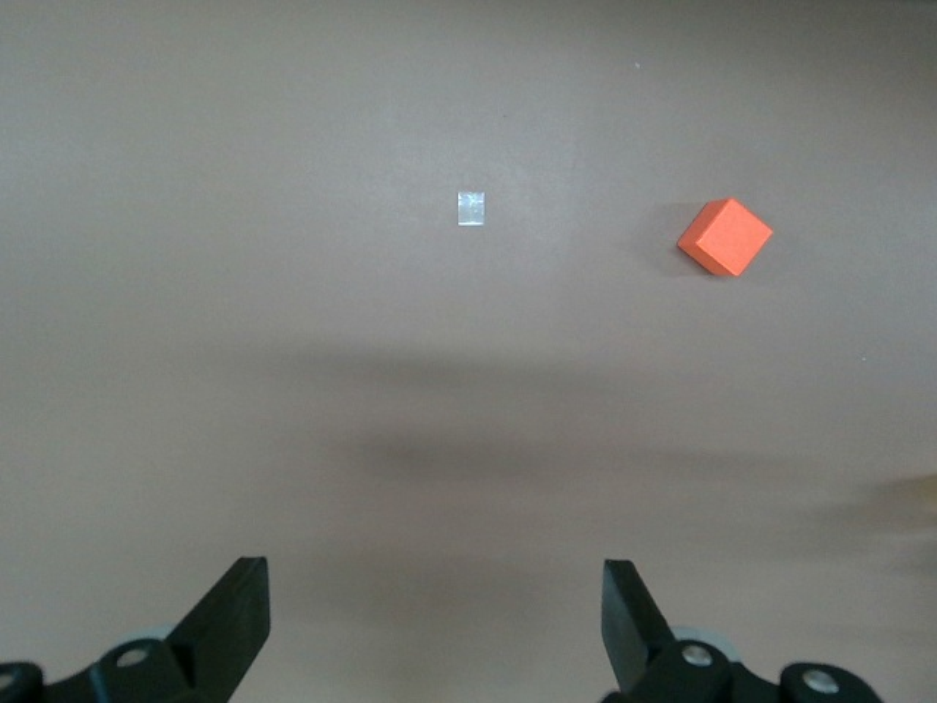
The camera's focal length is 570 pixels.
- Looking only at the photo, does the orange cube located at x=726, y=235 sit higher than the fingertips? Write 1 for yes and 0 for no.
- 1.
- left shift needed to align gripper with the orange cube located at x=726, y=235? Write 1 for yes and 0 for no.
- 0
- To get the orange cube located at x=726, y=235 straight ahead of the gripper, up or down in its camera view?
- Up.
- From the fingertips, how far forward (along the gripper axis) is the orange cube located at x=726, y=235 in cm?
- 33.7 centimetres.
